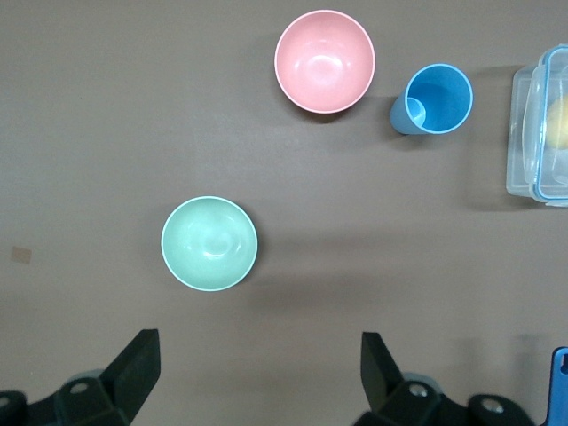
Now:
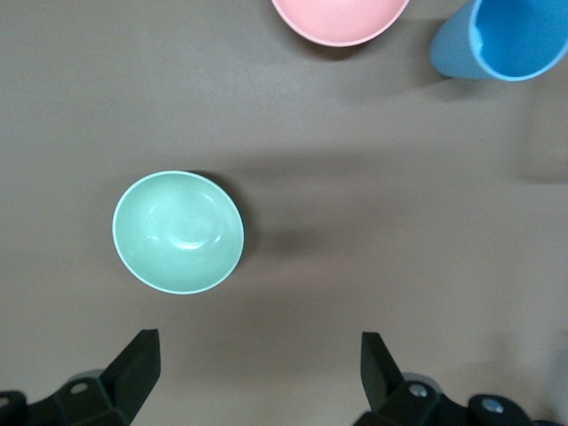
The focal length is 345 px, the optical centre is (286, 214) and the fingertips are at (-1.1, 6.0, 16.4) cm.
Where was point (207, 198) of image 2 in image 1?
[230, 219]
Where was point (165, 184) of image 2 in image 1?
[201, 207]
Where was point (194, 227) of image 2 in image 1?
[220, 241]
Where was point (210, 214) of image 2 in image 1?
[232, 232]
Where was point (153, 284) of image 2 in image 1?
[187, 283]
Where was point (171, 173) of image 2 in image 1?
[207, 198]
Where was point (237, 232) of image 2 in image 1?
[252, 244]
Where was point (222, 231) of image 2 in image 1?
[240, 244]
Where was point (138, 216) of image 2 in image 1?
[180, 230]
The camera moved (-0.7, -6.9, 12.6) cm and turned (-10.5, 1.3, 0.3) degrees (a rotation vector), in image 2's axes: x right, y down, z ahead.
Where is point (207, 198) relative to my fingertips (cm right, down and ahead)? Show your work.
In image 1: (230, 219)
Lens distortion: small
Corrected for the turn = (230, 219) rotated by (10.5, -1.3, -0.3) degrees = (221, 155)
Disparity in y = 155 − 198 = -43 px
Pixels from centre = 155 − 214 = -59 px
Depth = (focal length × move down − pixels from centre × move ahead) / disparity = (345 × (-6.9) − (-59) × 12.6) / (-43) = (-2380.5 − (-743.4)) / (-43) = -1637.1 / (-43) = 38.1 cm
Right of the camera = (x − centre x) × depth / focal length = (207 − 286) × 38.1 / 345 = -8.7 cm
Down from the camera = (y − centre y) × depth / focal length = (198 − 214) × 38.1 / 345 = -1.8 cm
Offset = (right, down, depth) − fingertips = (-8.7, -1.8, 38.1) − (-1.1, 6.0, 16.4) = (-7.6, -7.8, 21.7) cm
Would the fingertips close on that exact spot? no
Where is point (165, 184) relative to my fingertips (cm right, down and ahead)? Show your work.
In image 1: (201, 207)
Lens distortion: small
Corrected for the turn = (201, 207) rotated by (10.5, -1.3, -0.3) degrees = (191, 143)
Disparity in y = 143 − 184 = -41 px
Pixels from centre = 143 − 214 = -71 px
Depth = (focal length × move down − pixels from centre × move ahead) / disparity = (345 × (-6.9) − (-71) × 12.6) / (-41) = (-2380.5 − (-894.6)) / (-41) = -1485.9 / (-41) = 36.2 cm
Right of the camera = (x − centre x) × depth / focal length = (165 − 286) × 36.2 / 345 = -12.7 cm
Down from the camera = (y − centre y) × depth / focal length = (184 − 214) × 36.2 / 345 = -3.1 cm
Offset = (right, down, depth) − fingertips = (-12.7, -3.1, 36.2) − (-1.1, 6.0, 16.4) = (-11.6, -9.1, 19.8) cm
Would the fingertips close on that exact spot? no
